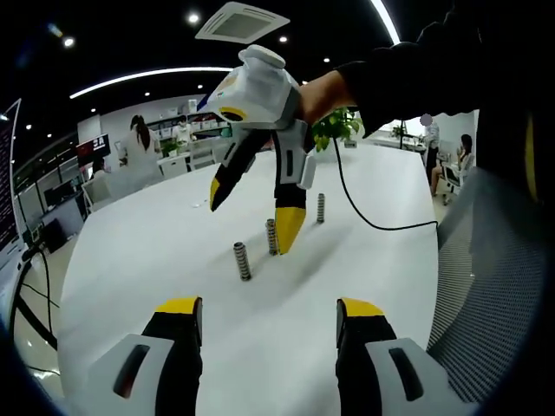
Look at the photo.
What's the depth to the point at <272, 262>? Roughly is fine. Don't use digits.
twenty-seven centimetres
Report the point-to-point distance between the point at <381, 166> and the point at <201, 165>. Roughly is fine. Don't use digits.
two hundred seventy centimetres
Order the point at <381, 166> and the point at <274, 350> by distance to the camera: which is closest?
the point at <274, 350>
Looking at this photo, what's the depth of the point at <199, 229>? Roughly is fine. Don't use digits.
thirty-eight centimetres
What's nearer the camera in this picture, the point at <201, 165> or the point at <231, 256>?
the point at <231, 256>
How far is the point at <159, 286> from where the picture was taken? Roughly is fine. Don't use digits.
twenty-three centimetres
